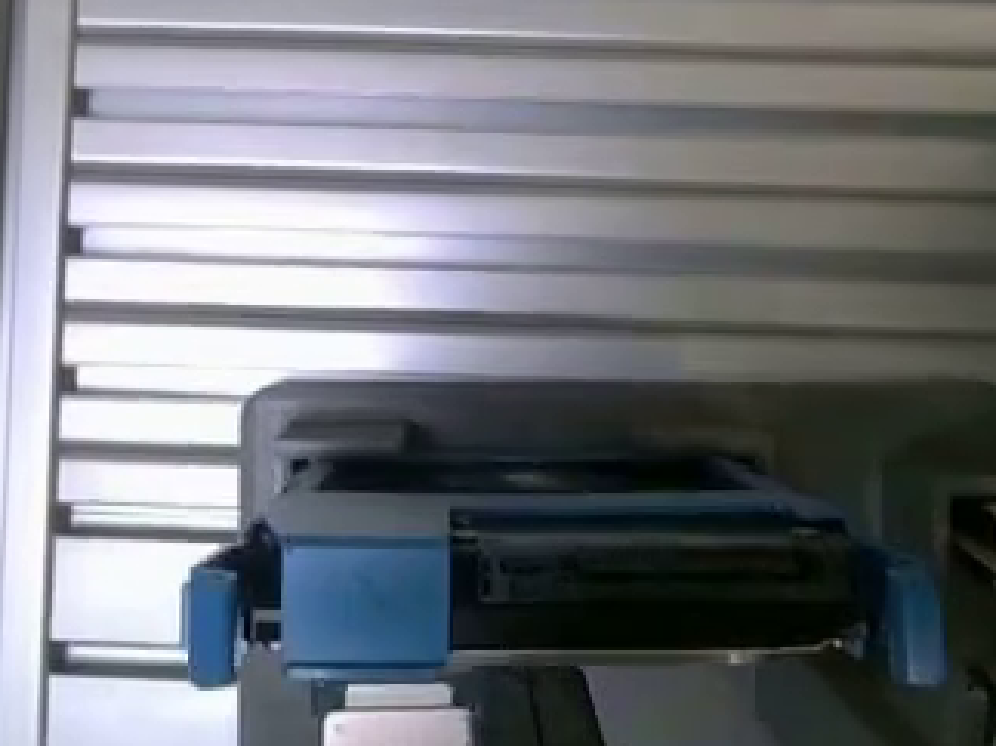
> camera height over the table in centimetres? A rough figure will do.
35
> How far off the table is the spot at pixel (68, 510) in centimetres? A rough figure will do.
0
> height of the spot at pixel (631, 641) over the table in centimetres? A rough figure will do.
15
